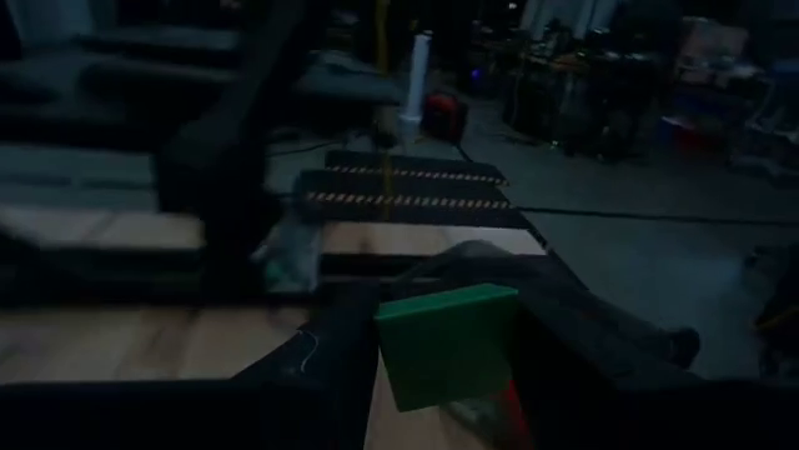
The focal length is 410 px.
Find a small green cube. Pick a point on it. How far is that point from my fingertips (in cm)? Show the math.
Where the fingertips would meet: at (443, 296), depth ≈ 10.9 cm
Small green cube: at (445, 330), depth ≈ 9.4 cm
Ahead = object depth - fingertip depth = 9.4 - 10.9 = -1.5 cm
Right of the fingertips ≈ -0.1 cm
Down from the fingertips ≈ 0.5 cm
Straight-line distance = sqrt(ahead^2 + right^2 + down^2) = sqrt((-1.5)^2 + (-0.1)^2 + 0.5^2) = 1.6 cm
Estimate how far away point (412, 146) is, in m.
3.811
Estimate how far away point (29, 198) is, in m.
0.530
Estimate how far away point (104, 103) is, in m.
0.682
